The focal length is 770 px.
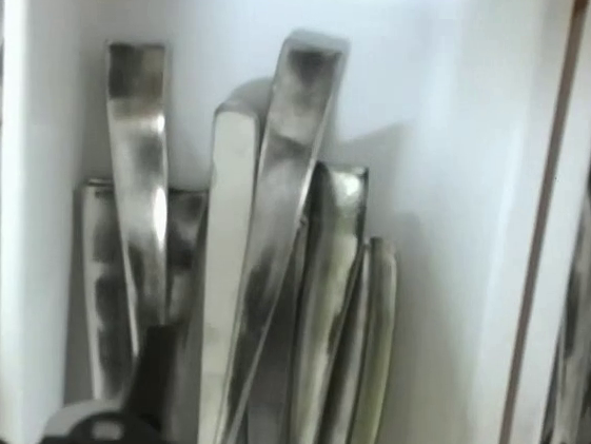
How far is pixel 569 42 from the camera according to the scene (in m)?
0.189

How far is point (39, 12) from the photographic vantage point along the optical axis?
17.3 cm

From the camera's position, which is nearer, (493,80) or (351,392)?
(493,80)

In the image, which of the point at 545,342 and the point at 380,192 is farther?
the point at 380,192

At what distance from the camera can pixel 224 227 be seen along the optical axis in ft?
0.705

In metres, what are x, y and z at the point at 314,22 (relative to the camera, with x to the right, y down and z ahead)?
(0.005, -0.054, 0.214)

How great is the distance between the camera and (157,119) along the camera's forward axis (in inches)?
8.25

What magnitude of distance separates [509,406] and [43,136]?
5.26 inches

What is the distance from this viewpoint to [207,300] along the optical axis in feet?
0.705

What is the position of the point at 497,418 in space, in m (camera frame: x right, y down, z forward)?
(0.051, 0.050, 0.197)

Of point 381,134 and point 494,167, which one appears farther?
point 381,134

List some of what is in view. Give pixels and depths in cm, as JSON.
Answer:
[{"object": "tray", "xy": [518, 254], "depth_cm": 19.1}]

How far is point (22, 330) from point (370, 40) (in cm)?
12.0

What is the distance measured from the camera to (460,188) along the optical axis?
205mm

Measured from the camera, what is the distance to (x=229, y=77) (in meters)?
0.215

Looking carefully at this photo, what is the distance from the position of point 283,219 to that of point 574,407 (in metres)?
0.097

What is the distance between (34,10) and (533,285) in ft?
0.439

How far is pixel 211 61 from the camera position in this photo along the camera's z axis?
0.700 ft
